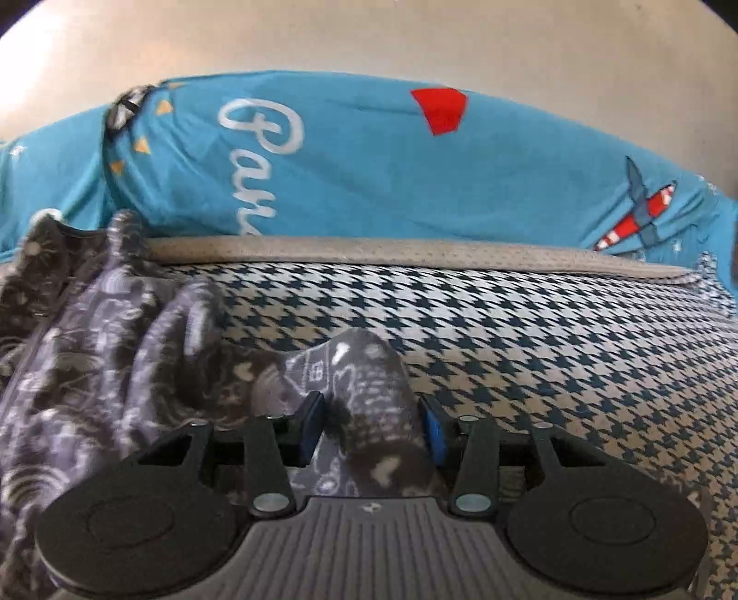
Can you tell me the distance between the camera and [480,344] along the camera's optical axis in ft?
0.781

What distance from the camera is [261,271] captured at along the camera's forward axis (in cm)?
28.0

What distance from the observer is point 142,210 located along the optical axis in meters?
0.278

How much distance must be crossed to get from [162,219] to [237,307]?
0.146 m

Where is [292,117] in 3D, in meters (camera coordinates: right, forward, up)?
(-0.071, 0.270, 0.185)

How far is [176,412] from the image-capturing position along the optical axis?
15.2 centimetres

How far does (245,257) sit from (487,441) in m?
0.264

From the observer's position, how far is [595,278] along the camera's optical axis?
33.4 cm

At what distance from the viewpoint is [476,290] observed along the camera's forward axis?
0.938 feet

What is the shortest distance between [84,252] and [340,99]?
28.6 centimetres

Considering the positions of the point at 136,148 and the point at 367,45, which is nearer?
the point at 136,148

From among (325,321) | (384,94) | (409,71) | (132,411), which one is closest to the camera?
(132,411)

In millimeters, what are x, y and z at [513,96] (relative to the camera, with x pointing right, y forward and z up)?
(184, 348, 289)

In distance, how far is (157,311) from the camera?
19.5 cm

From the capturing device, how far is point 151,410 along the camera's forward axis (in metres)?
0.139

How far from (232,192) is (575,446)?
32.1 cm

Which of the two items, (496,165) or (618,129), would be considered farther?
(618,129)

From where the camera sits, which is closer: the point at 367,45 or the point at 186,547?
the point at 186,547

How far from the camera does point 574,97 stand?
34.7cm

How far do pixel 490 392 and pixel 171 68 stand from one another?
477 millimetres

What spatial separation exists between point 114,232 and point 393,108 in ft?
0.900

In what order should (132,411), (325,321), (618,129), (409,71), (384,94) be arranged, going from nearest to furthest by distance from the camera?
(132,411)
(325,321)
(384,94)
(409,71)
(618,129)

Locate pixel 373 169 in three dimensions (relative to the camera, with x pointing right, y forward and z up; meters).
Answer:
(0.003, 0.298, 0.139)
